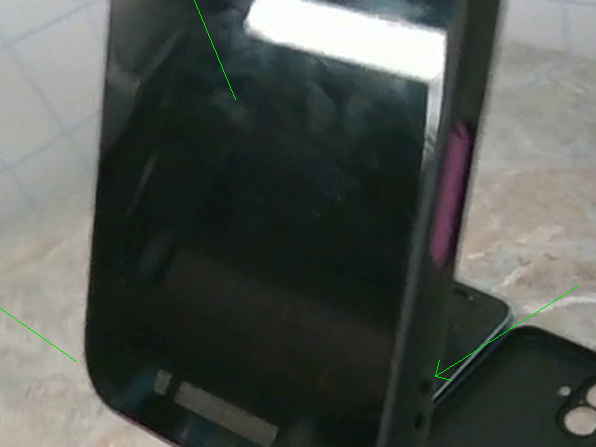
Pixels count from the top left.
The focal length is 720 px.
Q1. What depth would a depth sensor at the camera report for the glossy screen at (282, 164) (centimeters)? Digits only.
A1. 10.7

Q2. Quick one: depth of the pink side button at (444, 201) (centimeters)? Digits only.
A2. 9.2

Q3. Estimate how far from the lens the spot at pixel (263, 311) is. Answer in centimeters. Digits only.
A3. 10.9

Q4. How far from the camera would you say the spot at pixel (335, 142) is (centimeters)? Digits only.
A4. 10.1

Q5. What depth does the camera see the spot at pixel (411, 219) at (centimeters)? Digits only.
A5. 9.3

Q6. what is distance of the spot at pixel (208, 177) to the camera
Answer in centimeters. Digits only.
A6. 11.6

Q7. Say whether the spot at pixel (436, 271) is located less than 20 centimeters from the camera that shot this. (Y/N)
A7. Y.

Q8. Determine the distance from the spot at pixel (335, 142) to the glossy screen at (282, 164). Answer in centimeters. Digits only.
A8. 1.0

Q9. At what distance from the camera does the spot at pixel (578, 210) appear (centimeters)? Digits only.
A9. 45.1

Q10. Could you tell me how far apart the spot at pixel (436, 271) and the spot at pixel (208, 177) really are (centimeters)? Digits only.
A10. 4.2

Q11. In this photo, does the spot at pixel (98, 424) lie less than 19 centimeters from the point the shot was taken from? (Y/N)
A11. N.

